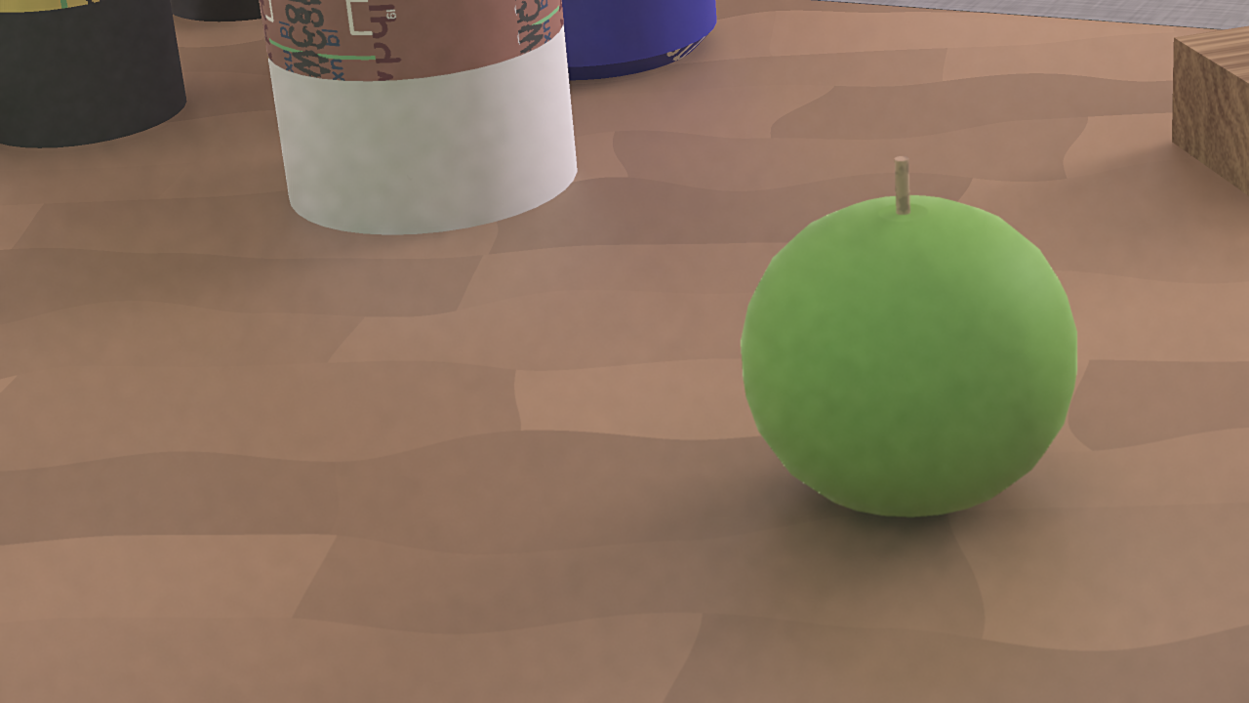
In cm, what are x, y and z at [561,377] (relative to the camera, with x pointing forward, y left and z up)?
(49.4, 1.3, -0.5)

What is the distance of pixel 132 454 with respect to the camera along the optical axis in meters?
0.477

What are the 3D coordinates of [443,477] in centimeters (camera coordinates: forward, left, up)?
(45.6, 3.6, -2.5)

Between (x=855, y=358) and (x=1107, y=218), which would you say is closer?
(x=855, y=358)

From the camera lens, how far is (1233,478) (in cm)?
43.0

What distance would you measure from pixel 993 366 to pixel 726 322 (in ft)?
0.407

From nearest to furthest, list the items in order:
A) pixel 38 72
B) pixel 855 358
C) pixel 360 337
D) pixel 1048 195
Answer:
1. pixel 855 358
2. pixel 360 337
3. pixel 1048 195
4. pixel 38 72

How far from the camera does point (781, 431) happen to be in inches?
16.19

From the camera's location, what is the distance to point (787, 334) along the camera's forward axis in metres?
0.405

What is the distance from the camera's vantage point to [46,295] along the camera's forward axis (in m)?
0.560

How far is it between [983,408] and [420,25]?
0.693ft

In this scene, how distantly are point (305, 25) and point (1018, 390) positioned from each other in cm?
23.4

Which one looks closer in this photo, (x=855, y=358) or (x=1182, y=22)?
(x=855, y=358)

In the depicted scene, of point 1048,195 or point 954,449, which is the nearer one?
point 954,449

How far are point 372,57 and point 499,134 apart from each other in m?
0.037

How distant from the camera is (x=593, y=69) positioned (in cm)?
67.2

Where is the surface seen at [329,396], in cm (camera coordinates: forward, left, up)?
(49.4, 6.3, -1.0)

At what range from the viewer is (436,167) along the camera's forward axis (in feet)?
1.869

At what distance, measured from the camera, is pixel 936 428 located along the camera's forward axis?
39.7 centimetres

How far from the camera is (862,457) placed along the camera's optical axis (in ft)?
1.318

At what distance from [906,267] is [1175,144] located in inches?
8.50

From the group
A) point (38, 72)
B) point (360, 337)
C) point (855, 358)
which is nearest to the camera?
point (855, 358)

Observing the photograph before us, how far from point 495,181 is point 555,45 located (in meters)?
0.038
